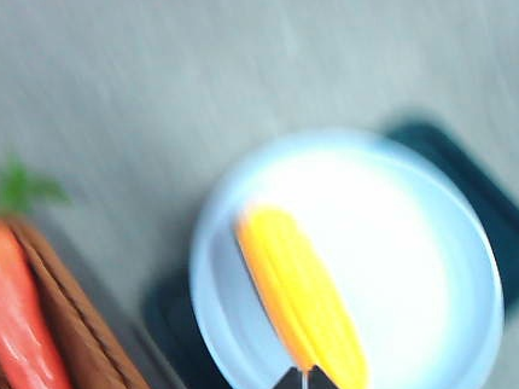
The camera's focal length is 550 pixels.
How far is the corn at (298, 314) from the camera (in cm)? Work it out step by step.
Real size ≈ 4.6 cm
Edge pixels: (274, 326), (339, 295)
Size in pixels = √((339 − 274)² + (326 − 295)²) = 72 px
Depth = focal length × real size ÷ size in pixels = 550 × 4.6 ÷ 72 = 35.1 cm
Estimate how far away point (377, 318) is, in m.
0.384
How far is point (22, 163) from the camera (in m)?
0.411
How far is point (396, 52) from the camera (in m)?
0.478
